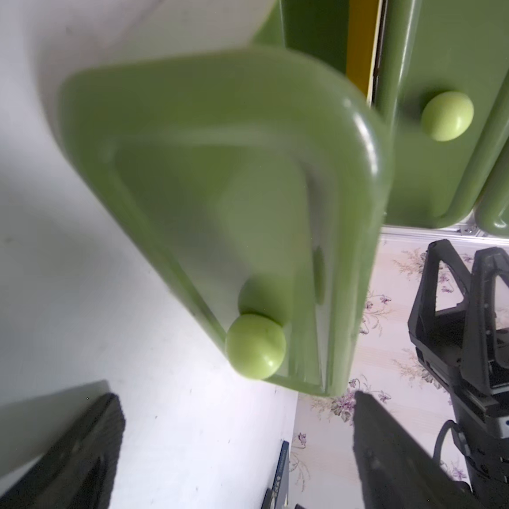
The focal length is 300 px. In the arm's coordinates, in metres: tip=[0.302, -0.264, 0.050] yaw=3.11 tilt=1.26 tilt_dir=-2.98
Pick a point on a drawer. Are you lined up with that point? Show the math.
Drawer: pixel (471, 35)
Going straight down, the gripper lands at: (140, 380)
Error right in the image ≈ 0.112 m
Error up in the image ≈ 0.123 m
Image right, in the arm's axes = (cos(yaw), sin(yaw)) = (cos(3.11), sin(3.11)) = (-1.000, 0.032)
Image up, in the arm's axes = (-sin(yaw), cos(yaw)) = (-0.032, -1.000)
Move = error right × image right + error up × image up = 0.112 × (-1.000, 0.032) + 0.123 × (-0.032, -1.000) = (-0.116, -0.119) m
Goal = tip + move = (0.302, -0.264) + (-0.116, -0.119) = (0.186, -0.383) m
Length of the move = √((-0.116)² + (-0.119)²) = 0.166 m
Lined up (within 0.02 m)? 0.166 ≥ 0.02, so no
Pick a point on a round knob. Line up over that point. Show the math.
Round knob: pixel (447, 112)
Going straight down, the gripper lands at: (140, 380)
Error right in the image ≈ 0.118 m
Error up in the image ≈ 0.091 m
Image right, in the arm's axes = (cos(yaw), sin(yaw)) = (cos(3.11), sin(3.11)) = (-1.000, 0.032)
Image up, in the arm's axes = (-sin(yaw), cos(yaw)) = (-0.032, -1.000)
Move = error right × image right + error up × image up = 0.118 × (-1.000, 0.032) + 0.091 × (-0.032, -1.000) = (-0.121, -0.087) m
Goal = tip + move = (0.302, -0.264) + (-0.121, -0.087) = (0.181, -0.351) m
Length of the move = √((-0.121)² + (-0.087)²) = 0.149 m
Lined up before moving (within 0.02 m)? 0.149 ≥ 0.02, so no
